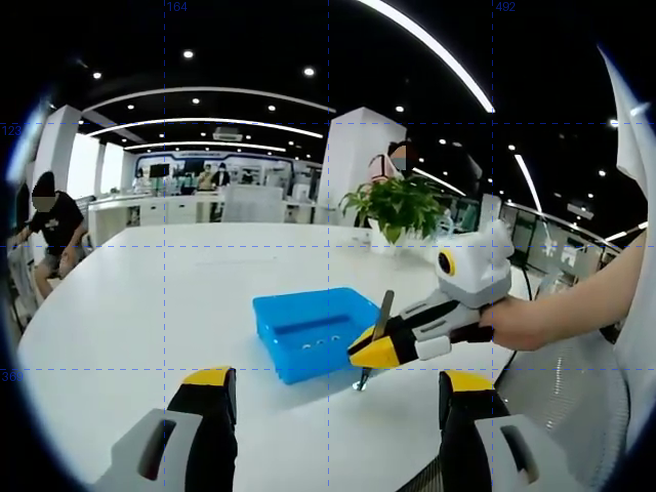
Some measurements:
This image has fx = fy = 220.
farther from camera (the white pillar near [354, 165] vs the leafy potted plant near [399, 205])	the white pillar
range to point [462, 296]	182 mm
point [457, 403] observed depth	68 mm
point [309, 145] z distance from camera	4477 mm
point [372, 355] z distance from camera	193 mm
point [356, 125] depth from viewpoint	2795 mm
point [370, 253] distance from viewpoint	821 mm
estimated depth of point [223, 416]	61 mm
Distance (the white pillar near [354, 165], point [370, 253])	2545 mm
